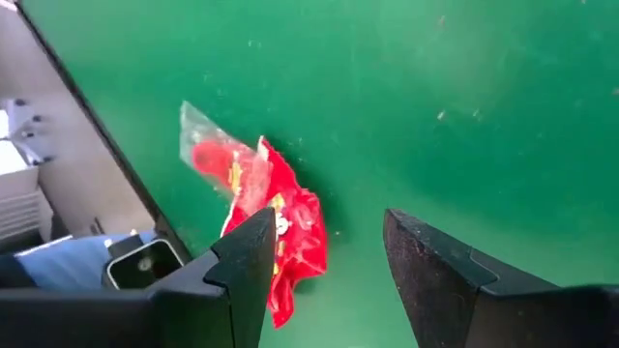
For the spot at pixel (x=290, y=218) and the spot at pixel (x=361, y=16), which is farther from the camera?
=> The spot at pixel (x=290, y=218)
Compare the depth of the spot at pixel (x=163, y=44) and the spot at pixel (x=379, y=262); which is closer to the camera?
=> The spot at pixel (x=379, y=262)
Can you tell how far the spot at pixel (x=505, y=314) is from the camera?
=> About 51 millimetres
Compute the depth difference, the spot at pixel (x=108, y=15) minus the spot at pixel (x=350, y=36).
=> About 98 millimetres
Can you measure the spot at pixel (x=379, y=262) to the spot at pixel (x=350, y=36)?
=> About 96 millimetres
